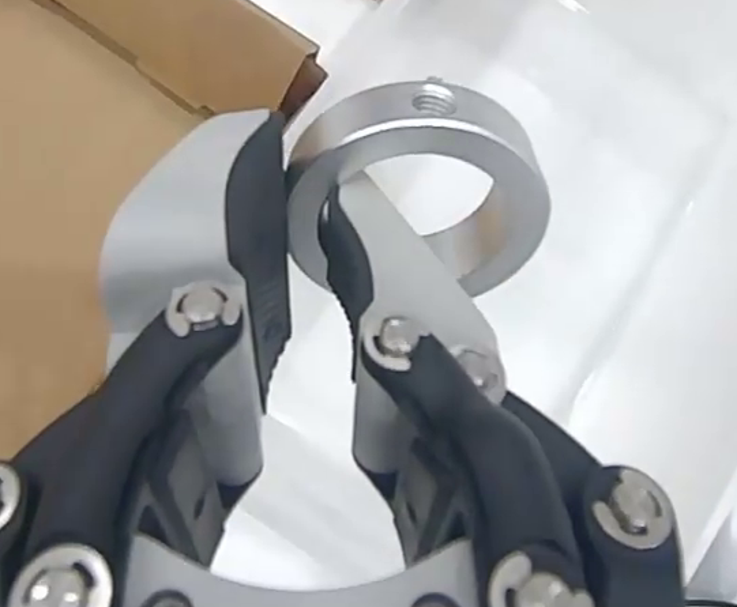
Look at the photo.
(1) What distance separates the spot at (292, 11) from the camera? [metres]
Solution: Approximately 0.316 metres
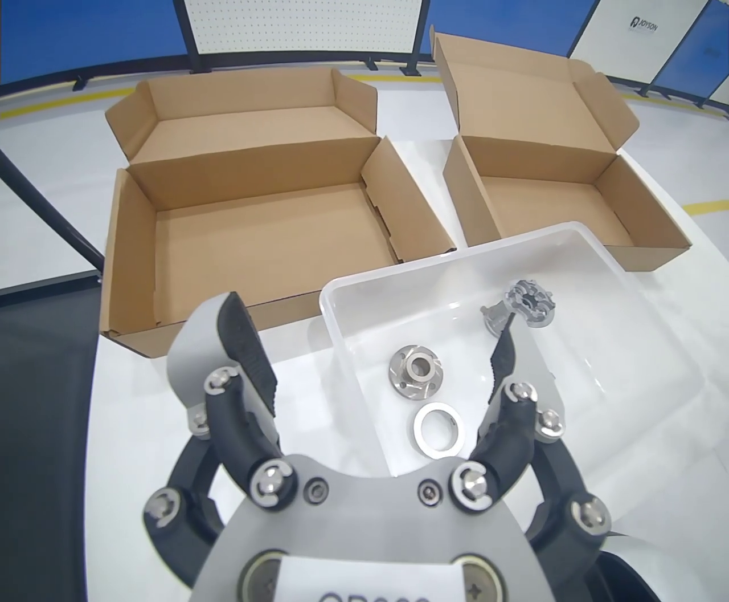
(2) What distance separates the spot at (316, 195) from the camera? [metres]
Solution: Approximately 0.401 metres
